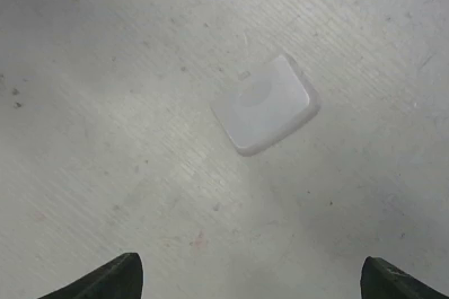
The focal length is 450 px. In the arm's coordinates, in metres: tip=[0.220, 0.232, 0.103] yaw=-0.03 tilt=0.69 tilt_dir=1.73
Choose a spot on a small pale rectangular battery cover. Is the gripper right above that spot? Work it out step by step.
Small pale rectangular battery cover: pixel (274, 100)
Going straight down, the gripper lands at: (280, 209)
Gap right in the image: about -0.004 m
Gap up in the image: about 0.059 m
Image right, in the arm's axes = (cos(yaw), sin(yaw)) = (cos(-0.03), sin(-0.03)) = (1.000, -0.030)
Image up, in the arm's axes = (-sin(yaw), cos(yaw)) = (0.030, 1.000)
Move = gap right * image right + gap up * image up = -0.004 * (1.000, -0.030) + 0.059 * (0.030, 1.000) = (-0.002, 0.059) m
New position = tip + move = (0.220, 0.232) + (-0.002, 0.059) = (0.218, 0.291) m
Length of the move = sqrt((-0.002)^2 + 0.059^2) = 0.059 m
Lined up (within 0.02 m)? 0.059 >= 0.02, so no
